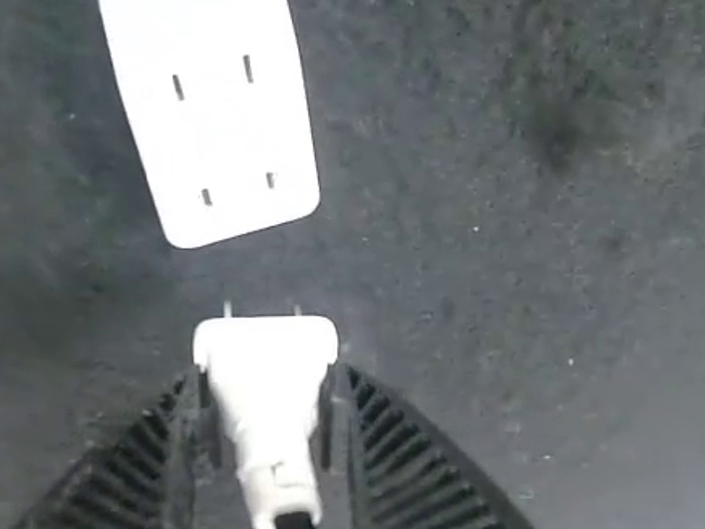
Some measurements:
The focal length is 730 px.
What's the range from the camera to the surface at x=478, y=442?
roughly 0.246 meters
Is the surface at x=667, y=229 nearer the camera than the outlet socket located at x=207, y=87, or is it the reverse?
the outlet socket located at x=207, y=87
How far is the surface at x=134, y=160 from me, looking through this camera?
roughly 0.142 meters
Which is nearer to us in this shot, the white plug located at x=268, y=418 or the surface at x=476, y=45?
the white plug located at x=268, y=418
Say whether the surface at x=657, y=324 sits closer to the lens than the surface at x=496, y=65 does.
no
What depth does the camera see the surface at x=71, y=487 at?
roughly 0.094 meters
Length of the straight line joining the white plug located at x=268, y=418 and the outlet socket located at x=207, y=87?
roughly 0.056 meters
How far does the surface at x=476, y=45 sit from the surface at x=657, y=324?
roughly 0.132 meters
